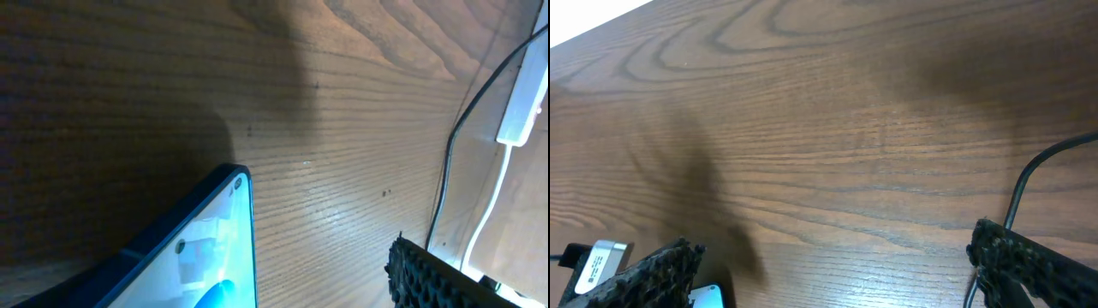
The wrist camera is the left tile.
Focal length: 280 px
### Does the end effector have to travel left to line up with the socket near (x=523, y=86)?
no

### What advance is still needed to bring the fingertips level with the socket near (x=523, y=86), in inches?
10.7

